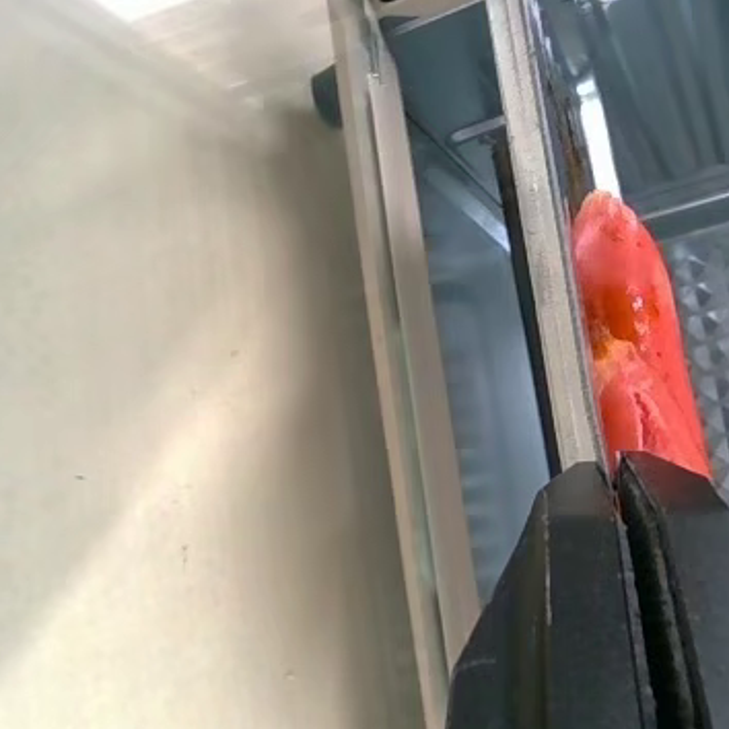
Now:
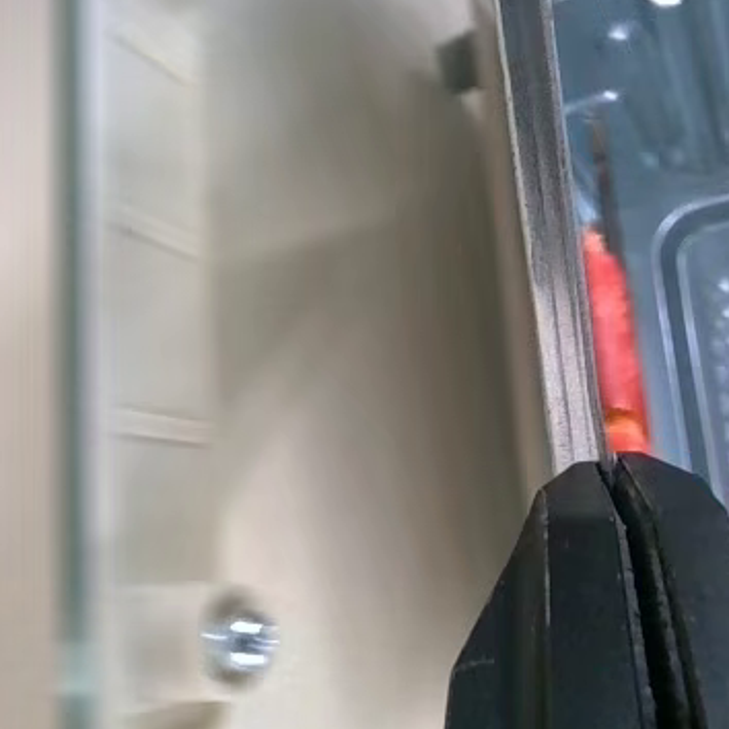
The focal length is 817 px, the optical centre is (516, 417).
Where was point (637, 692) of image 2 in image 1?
on the gripper
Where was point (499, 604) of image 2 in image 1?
on the gripper
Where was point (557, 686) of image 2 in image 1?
on the gripper
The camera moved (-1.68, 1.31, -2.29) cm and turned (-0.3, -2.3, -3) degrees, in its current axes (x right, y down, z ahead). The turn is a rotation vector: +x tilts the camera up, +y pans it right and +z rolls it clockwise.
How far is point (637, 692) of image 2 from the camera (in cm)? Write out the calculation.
In image 1: it moves with the camera, so can't triangulate
Depth by eye ≈ 6.0 cm
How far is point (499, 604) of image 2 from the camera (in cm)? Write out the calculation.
In image 1: it moves with the camera, so can't triangulate
Depth by eye ≈ 7.2 cm
